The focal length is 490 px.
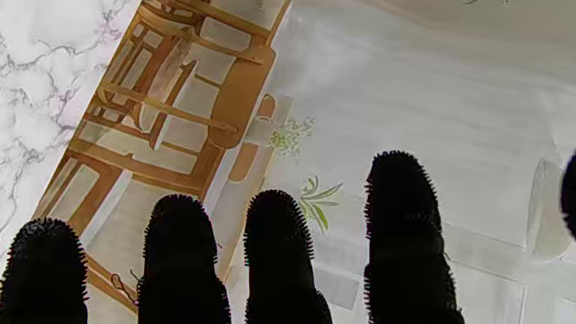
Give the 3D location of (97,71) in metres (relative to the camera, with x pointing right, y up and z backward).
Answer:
(-0.170, 0.082, -0.442)

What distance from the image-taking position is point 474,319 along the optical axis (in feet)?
2.002

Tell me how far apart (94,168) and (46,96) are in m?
0.297

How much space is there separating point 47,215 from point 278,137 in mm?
313

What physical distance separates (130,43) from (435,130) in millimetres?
465

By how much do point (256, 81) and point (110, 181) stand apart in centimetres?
25.2

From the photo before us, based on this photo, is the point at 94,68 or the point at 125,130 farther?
the point at 125,130

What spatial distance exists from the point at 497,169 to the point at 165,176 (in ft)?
1.507

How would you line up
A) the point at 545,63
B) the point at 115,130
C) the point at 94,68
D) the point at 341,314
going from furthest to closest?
the point at 545,63, the point at 115,130, the point at 341,314, the point at 94,68

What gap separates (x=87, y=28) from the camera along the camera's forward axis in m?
0.390

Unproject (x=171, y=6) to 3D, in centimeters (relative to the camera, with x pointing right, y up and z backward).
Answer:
(-18.0, 24.2, -75.8)

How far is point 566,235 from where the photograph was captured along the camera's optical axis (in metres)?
0.646

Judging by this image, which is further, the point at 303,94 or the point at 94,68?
the point at 303,94

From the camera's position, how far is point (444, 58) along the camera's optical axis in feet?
2.499

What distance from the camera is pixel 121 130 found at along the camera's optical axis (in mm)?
679

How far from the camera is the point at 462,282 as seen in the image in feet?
2.049

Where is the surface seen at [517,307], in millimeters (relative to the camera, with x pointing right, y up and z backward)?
(289, -182, -618)

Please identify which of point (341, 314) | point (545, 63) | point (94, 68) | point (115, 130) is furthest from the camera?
point (545, 63)

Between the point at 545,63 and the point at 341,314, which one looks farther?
the point at 545,63

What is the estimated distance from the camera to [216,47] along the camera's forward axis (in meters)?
0.753

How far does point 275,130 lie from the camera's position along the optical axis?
716 millimetres

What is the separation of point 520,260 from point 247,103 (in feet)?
1.412

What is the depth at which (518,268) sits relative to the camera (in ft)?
2.071
